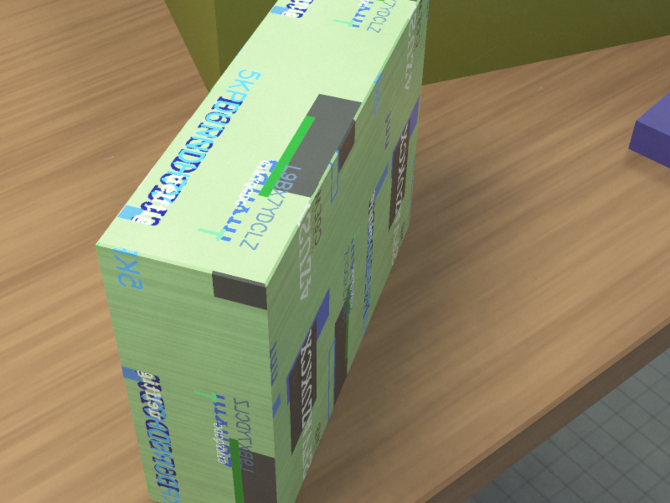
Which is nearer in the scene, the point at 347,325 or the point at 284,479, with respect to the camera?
the point at 284,479

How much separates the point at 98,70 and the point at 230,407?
1.201ft

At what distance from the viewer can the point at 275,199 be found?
0.33m

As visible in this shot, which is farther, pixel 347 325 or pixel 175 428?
pixel 347 325

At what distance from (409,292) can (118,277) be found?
0.700 feet

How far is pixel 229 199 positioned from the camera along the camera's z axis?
0.32 meters

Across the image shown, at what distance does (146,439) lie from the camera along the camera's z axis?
378 mm

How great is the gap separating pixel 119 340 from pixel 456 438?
6.65 inches

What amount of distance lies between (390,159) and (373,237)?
0.04 m

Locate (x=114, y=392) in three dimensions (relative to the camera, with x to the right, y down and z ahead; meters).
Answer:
(-0.102, 0.065, 0.451)

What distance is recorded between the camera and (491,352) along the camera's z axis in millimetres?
472

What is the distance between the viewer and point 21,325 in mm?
480

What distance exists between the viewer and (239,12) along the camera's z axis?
0.55 metres

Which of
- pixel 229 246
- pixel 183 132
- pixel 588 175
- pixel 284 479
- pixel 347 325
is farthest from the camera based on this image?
pixel 588 175

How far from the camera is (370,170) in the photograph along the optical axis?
0.40 metres

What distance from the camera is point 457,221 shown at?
0.54 m

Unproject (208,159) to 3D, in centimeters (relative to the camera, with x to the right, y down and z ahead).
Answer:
(-4.4, -3.2, 33.9)

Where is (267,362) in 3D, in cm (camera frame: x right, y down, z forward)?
(-2.2, 3.6, 32.1)

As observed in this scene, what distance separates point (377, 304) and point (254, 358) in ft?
0.59

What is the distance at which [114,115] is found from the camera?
608 millimetres

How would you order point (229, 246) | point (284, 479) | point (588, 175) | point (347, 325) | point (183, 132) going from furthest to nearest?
point (588, 175) > point (347, 325) > point (284, 479) > point (183, 132) > point (229, 246)

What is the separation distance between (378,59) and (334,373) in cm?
13.7

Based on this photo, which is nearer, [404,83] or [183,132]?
[183,132]
